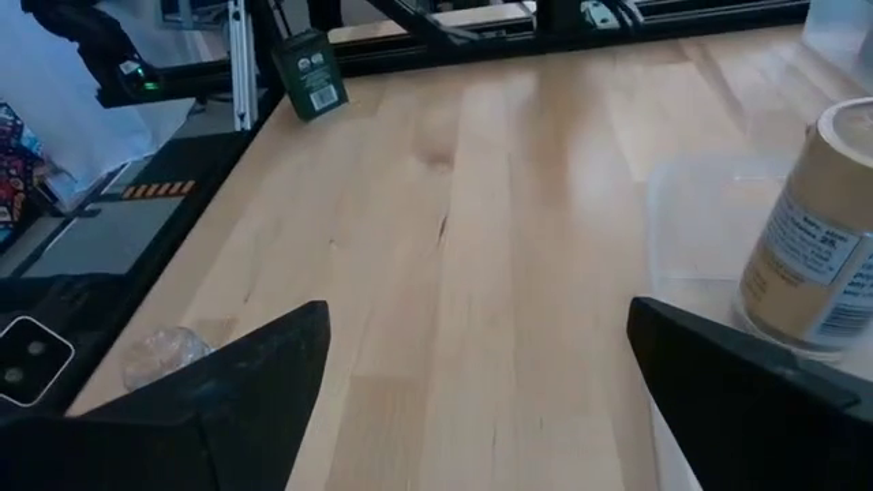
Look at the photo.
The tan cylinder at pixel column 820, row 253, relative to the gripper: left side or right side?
right
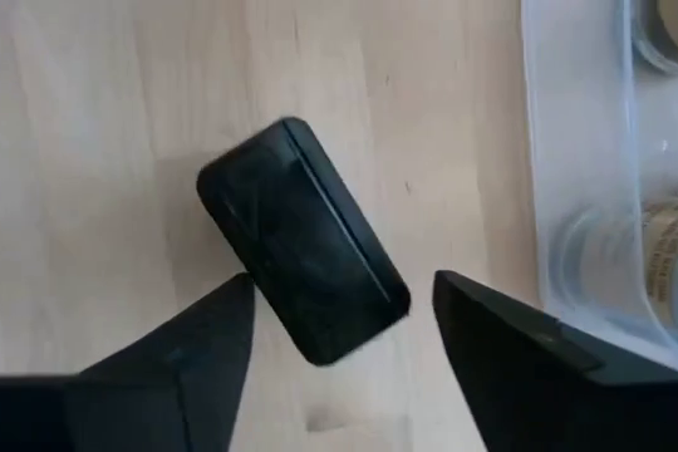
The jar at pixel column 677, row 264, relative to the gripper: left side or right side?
right
